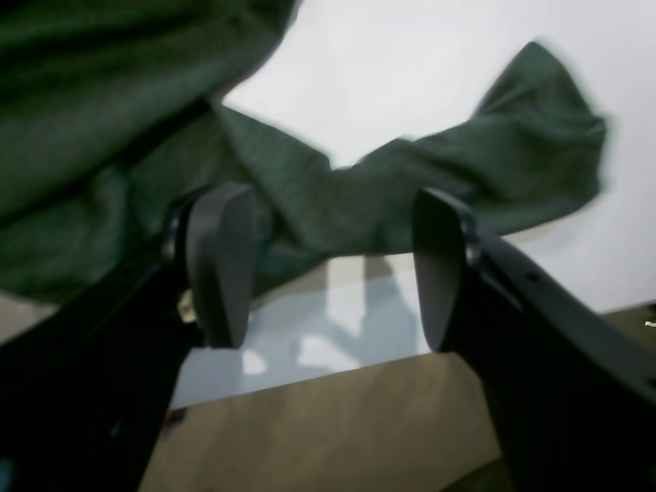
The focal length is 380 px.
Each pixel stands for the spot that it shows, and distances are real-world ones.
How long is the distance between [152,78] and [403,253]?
13.7cm

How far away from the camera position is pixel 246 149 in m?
0.16

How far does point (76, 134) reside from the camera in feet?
0.47

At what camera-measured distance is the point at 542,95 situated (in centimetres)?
18.6

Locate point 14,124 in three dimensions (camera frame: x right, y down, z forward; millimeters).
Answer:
(-119, -46, 141)

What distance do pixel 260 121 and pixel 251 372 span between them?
12.1 cm

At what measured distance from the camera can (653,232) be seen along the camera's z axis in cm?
22.8

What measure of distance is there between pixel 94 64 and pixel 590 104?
236mm

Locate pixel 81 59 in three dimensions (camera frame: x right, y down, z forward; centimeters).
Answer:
(-9.6, -7.3, 14.5)

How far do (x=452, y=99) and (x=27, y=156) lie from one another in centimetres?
18.4

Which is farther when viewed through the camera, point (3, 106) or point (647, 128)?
point (647, 128)

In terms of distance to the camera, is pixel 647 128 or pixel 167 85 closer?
pixel 167 85

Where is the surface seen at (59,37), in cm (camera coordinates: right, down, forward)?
(-10.1, -7.9, 14.0)

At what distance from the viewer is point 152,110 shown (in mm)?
150

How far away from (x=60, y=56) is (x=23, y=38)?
0.01 meters

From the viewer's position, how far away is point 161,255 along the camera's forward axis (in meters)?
0.08

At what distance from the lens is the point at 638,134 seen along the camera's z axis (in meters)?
0.21

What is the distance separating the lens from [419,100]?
180 millimetres

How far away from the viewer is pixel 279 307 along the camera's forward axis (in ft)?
0.60

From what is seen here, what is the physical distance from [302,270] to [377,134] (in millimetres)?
74
